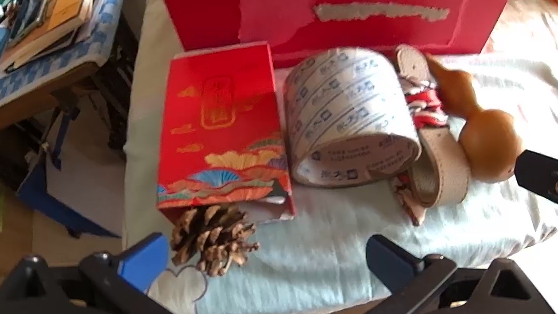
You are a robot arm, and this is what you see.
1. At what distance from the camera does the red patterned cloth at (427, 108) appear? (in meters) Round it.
approx. 0.19 meters
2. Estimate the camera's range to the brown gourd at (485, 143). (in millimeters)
approx. 165 millimeters
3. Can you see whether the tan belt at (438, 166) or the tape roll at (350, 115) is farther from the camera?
the tan belt
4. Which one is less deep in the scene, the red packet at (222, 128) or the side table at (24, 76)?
the red packet
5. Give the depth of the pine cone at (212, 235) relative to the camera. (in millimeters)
approx. 168 millimeters
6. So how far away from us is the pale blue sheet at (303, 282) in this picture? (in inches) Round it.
approx. 8 inches
